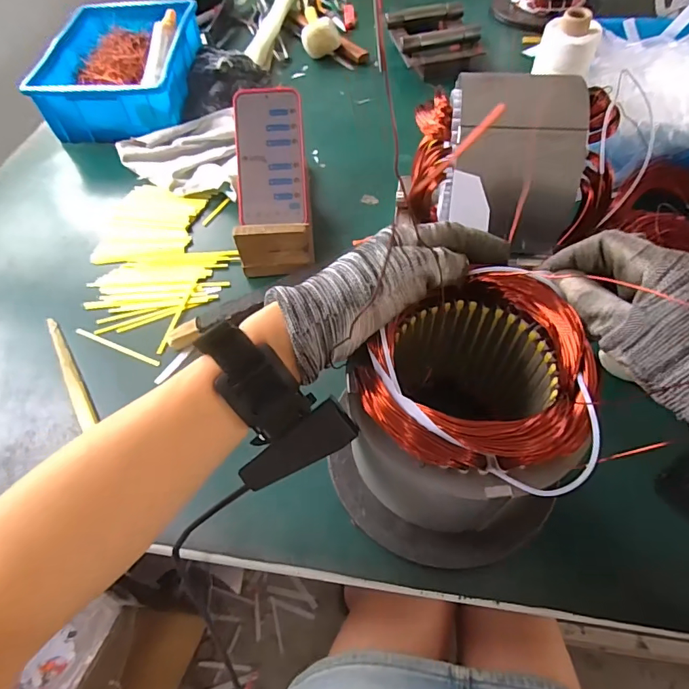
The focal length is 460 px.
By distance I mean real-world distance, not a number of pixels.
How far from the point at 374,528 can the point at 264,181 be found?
15.95 inches

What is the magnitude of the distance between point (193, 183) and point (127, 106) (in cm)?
17.0

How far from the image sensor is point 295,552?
376mm

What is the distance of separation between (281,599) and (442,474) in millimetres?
894

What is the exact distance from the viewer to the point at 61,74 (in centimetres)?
70.9

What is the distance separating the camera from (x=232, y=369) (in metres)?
0.237

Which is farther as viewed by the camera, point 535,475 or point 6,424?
point 6,424

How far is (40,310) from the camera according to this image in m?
0.517

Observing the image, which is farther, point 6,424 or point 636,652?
point 636,652

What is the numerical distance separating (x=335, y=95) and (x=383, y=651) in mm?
772

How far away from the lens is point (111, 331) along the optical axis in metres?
0.506

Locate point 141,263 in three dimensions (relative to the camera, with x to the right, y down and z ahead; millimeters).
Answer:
(-246, -98, 554)

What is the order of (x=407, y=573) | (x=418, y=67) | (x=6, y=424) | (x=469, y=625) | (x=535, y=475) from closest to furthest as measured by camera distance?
(x=535, y=475) → (x=407, y=573) → (x=6, y=424) → (x=469, y=625) → (x=418, y=67)

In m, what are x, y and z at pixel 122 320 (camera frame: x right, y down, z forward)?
(-0.248, -0.027, 0.511)

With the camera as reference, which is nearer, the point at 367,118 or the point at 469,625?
the point at 469,625

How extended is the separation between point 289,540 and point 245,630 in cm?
73.1

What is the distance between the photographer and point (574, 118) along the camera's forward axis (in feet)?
1.201

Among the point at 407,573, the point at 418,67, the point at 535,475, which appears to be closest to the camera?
the point at 535,475

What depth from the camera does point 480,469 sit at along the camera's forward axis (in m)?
0.260

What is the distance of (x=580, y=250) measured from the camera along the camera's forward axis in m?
0.276

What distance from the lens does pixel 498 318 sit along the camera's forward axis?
1.049 ft

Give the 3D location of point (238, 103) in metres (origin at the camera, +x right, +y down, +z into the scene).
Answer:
(-0.124, -0.284, 0.536)

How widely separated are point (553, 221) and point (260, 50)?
637 millimetres
